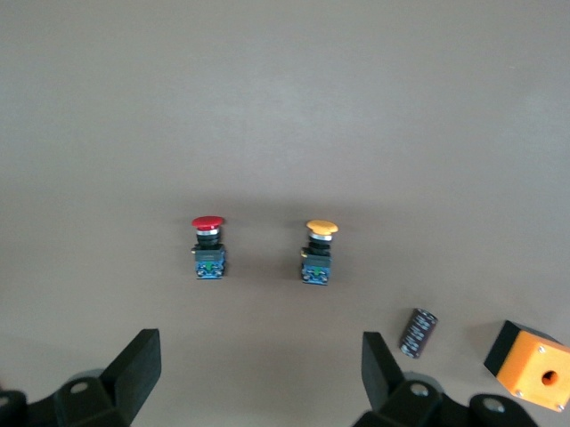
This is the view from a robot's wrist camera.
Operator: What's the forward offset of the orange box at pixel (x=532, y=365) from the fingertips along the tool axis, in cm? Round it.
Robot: Around 24 cm forward.
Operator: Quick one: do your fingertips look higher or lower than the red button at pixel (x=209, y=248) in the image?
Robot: In the image, the fingertips appear lower than the red button at pixel (x=209, y=248).
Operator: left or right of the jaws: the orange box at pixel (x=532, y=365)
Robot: Going by the photo, right.
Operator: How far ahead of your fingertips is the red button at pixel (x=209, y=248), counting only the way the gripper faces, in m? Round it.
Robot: About 0.27 m, forward only.
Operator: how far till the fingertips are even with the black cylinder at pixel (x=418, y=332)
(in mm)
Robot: 280 mm or so.
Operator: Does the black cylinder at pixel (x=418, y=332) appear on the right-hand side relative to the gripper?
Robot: Yes
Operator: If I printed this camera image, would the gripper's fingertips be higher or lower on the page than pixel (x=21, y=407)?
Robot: The gripper's fingertips are higher in the camera image.
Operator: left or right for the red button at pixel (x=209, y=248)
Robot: left
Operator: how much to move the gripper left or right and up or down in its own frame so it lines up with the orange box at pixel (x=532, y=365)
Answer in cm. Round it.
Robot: Aligning the claw with the orange box at pixel (x=532, y=365) in the gripper's own frame takes 32 cm right and 16 cm down.
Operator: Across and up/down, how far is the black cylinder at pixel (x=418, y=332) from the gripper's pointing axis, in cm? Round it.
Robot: The gripper should go 19 cm right and 13 cm down.
